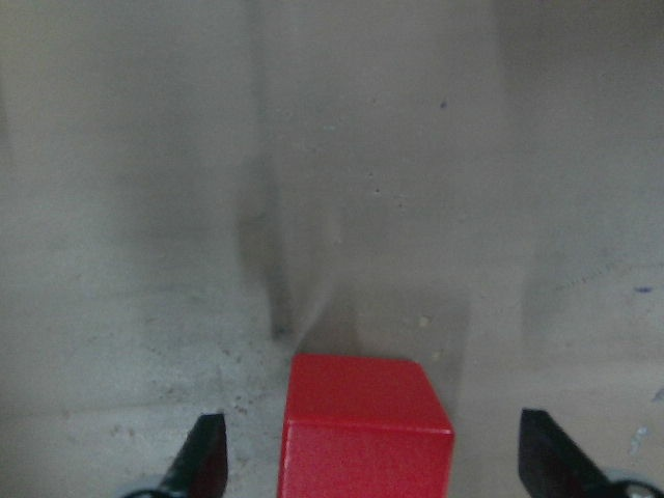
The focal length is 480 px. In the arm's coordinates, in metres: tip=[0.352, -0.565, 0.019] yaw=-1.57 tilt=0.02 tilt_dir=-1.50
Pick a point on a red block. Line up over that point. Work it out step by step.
Red block: pixel (367, 427)
Where the gripper would land: (369, 422)
Offset right in the picture ~ -0.002 m
Offset up in the picture ~ 0.009 m
Picture right, in the arm's axes = (cos(yaw), sin(yaw)) = (cos(-1.57), sin(-1.57)) = (0.001, -1.000)
Picture up, in the arm's axes = (-sin(yaw), cos(yaw)) = (1.000, 0.001)
Move = offset right * picture right + offset up * picture up = -0.002 * (0.001, -1.000) + 0.009 * (1.000, 0.001) = (0.009, 0.002) m
Target = tip + move = (0.352, -0.565) + (0.009, 0.002) = (0.361, -0.563) m
Length of the move = sqrt(0.009**2 + 0.002**2) = 0.009 m
Lined up before the move (within 0.02 m)? 0.009 < 0.02, so yes
